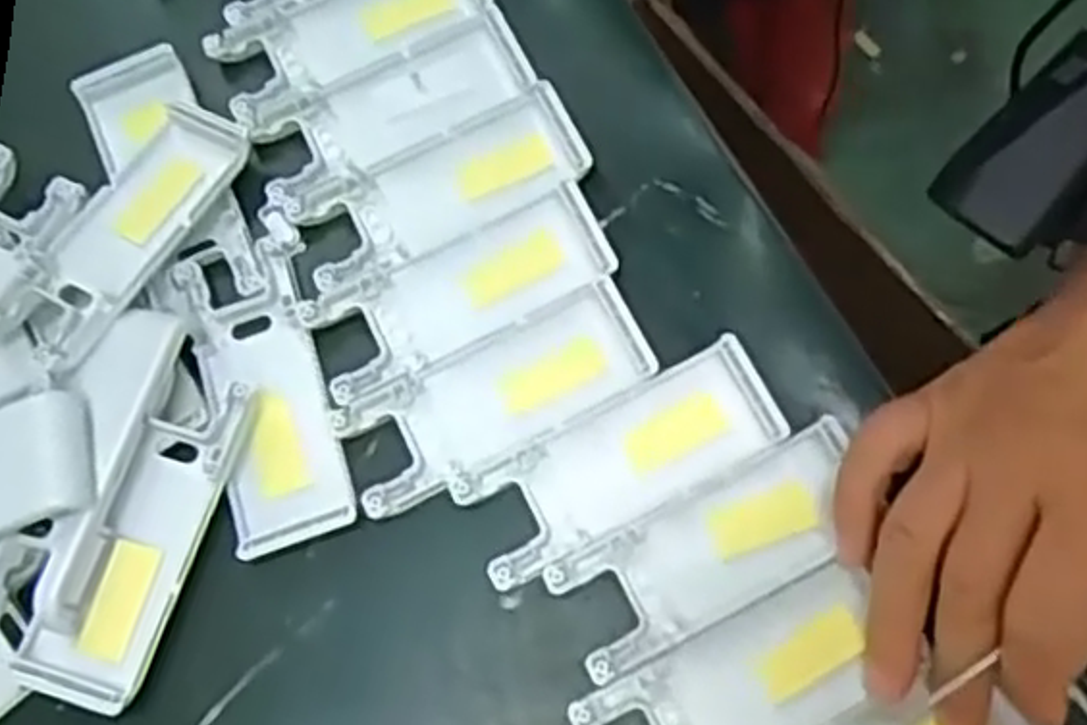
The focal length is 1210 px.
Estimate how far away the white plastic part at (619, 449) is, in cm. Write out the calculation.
Endpoints: (487, 572), (774, 402)
Physical span ≈ 11.0 cm
Apparent span = √((774 - 487)² + (572 - 402)²) = 334 px
Depth = focal length × physical span / apparent span = 1210 × 11.0 / 334 = 39.9 cm
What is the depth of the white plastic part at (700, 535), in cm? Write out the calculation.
Endpoints: (835, 420), (596, 685)
Physical span ≈ 11.3 cm
Apparent span = √((835 - 596)² + (685 - 420)²) = 357 px
Depth = focal length × physical span / apparent span = 1210 × 11.3 / 357 = 38.3 cm
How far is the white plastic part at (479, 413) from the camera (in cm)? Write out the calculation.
Endpoints: (362, 504), (656, 358)
Physical span ≈ 11.1 cm
Apparent span = √((656 - 362)² + (504 - 358)²) = 328 px
Depth = focal length × physical span / apparent span = 1210 × 11.1 / 328 = 40.9 cm
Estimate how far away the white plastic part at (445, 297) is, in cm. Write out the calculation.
Endpoints: (331, 382), (612, 249)
Physical span ≈ 10.8 cm
Apparent span = √((612 - 331)² + (382 - 249)²) = 311 px
Depth = focal length × physical span / apparent span = 1210 × 10.8 / 311 = 42.0 cm
